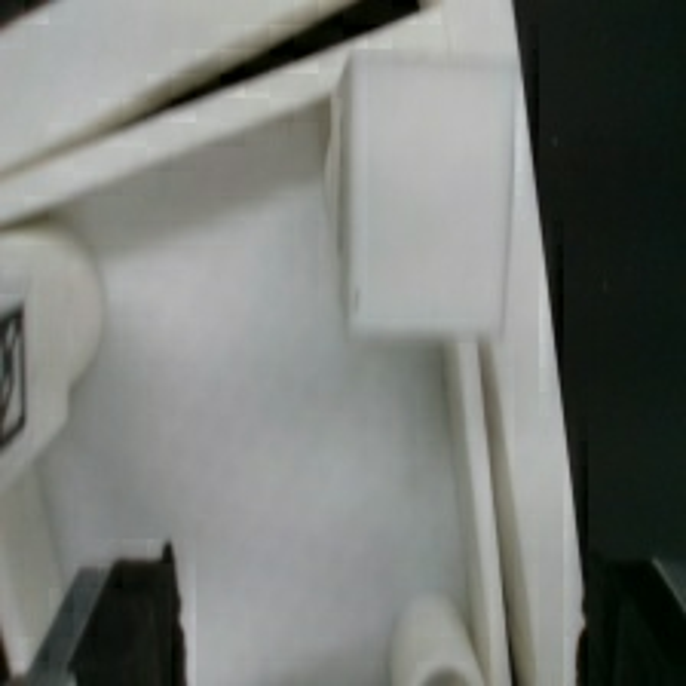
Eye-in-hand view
Quick check: how far is the spot at (375,102) from the spot at (10,583), in centimeters? Roughly is fine. Digits only.
15
which one closer to camera, the spot at (525,500) or the spot at (375,102)?
spot at (375,102)
How far from the spot at (212,503) is the spot at (525,500), in centimeters? Roughly is fine. Digits only.
12
